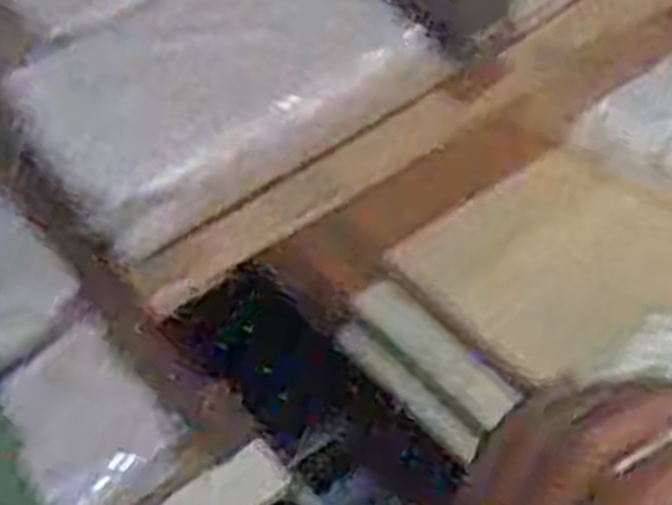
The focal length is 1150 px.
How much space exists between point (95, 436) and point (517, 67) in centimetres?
26.7

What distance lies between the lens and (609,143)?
0.591 meters

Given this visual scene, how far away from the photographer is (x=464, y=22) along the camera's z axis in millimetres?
491

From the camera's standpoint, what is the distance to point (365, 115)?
48.6 cm

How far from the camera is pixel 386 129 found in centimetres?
49.4

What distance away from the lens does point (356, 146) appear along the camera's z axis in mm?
490

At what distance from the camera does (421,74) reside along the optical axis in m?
0.490

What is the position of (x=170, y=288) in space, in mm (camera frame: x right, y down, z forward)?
(-64, 15, 463)

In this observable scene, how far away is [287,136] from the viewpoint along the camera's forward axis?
1.565 feet

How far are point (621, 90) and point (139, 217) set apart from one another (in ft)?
0.899

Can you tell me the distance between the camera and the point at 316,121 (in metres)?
0.479

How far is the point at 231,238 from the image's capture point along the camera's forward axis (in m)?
0.472

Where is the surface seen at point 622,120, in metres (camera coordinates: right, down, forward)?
(0.149, -0.069, 0.593)

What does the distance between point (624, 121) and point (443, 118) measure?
0.134m

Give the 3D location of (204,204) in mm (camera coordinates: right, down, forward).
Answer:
(-51, -18, 468)
